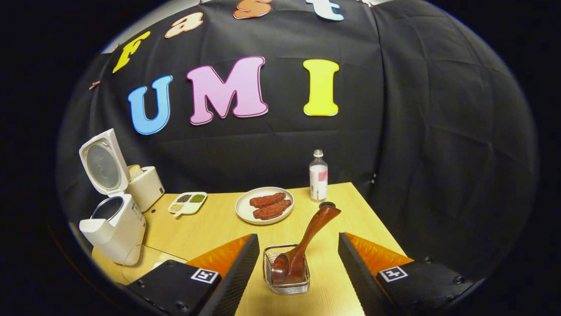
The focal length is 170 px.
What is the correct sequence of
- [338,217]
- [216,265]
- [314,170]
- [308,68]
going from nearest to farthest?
[216,265] < [338,217] < [314,170] < [308,68]

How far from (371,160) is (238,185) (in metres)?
0.746

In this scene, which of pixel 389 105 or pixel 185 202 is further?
pixel 389 105

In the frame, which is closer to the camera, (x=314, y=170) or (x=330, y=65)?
(x=314, y=170)

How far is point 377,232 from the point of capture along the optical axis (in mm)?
348

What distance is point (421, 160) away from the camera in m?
0.554

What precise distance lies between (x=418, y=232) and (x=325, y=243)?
25.66 inches

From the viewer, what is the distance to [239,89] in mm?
624

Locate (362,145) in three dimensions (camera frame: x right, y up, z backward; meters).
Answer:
(0.439, 0.078, -0.794)

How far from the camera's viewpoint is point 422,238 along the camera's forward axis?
485 mm

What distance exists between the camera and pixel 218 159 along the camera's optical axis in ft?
2.357

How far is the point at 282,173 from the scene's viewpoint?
0.780 metres

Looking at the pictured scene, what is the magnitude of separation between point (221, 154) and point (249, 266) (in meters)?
0.667

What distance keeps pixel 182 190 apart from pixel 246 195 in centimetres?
43.3

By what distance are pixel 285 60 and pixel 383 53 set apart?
0.589 meters

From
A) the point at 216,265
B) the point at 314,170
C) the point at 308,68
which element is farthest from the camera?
the point at 308,68

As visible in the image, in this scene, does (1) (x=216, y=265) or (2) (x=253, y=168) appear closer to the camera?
(1) (x=216, y=265)

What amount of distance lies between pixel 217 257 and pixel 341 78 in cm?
83.4

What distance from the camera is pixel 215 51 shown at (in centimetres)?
54.0

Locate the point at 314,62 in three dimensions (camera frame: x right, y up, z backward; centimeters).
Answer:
(14.3, 50.0, -61.6)

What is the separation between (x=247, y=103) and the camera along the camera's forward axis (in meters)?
0.651

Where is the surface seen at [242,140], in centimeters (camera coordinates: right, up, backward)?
(-16.6, 8.9, -70.3)

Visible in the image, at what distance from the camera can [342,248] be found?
11.9cm
